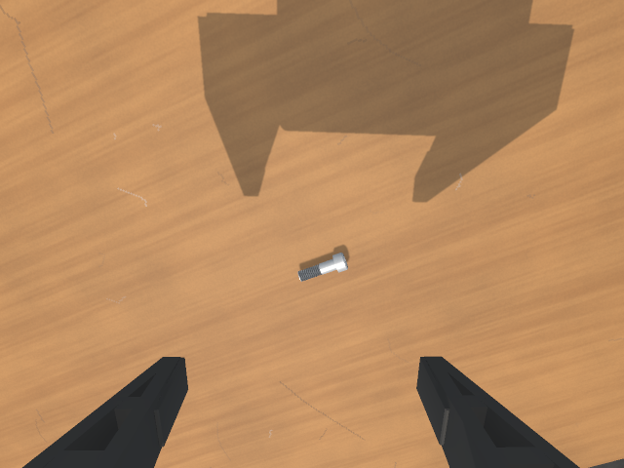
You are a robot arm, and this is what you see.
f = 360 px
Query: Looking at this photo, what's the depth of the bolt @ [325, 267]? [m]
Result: 0.151 m
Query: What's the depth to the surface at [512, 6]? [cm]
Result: 12.3 cm
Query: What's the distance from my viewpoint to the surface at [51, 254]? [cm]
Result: 15.8 cm
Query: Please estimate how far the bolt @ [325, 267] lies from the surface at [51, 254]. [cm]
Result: 12.0 cm
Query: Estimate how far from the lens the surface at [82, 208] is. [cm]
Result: 15.1 cm
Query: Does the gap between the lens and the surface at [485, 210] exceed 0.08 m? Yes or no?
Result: Yes
